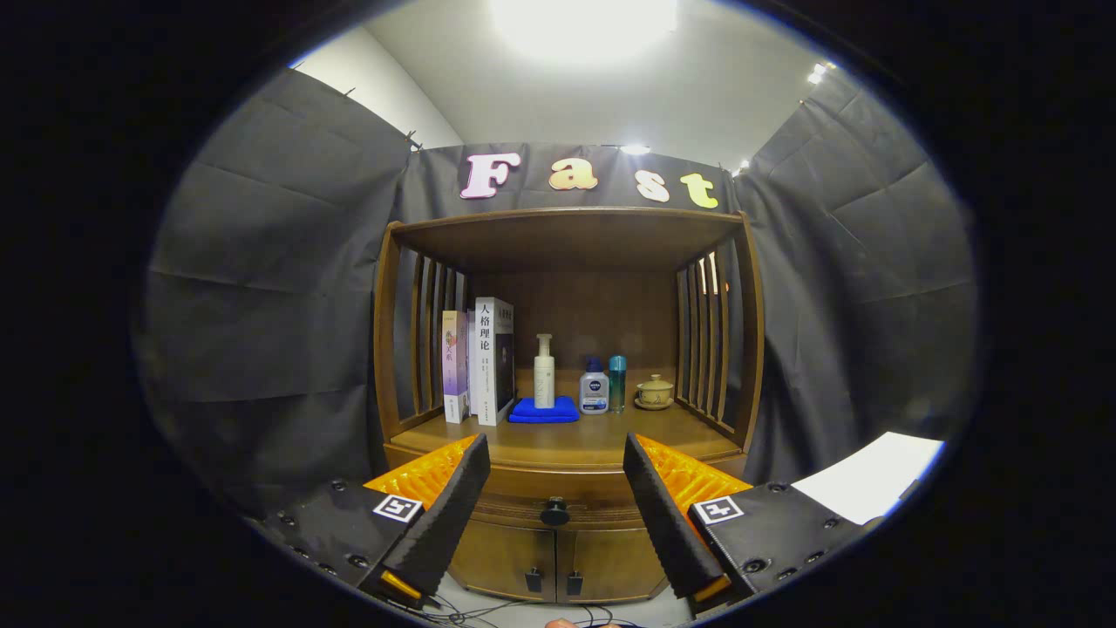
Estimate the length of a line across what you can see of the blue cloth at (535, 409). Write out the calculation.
Real span: about 12.2 cm
Edges: (513, 409), (576, 409)
Apparent span = 576 - 513 = 63 px
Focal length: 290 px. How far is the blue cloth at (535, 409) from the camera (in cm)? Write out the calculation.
Depth = focal length * real span / apparent span = 290 * 12.2 / 63 = 56.2 cm
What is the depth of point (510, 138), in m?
2.083
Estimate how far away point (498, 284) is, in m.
0.703
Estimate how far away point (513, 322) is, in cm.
64.0
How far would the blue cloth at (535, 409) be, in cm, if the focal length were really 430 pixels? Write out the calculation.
Depth = focal length * real span / apparent span = 430 * 12.2 / 63 = 83.3 cm
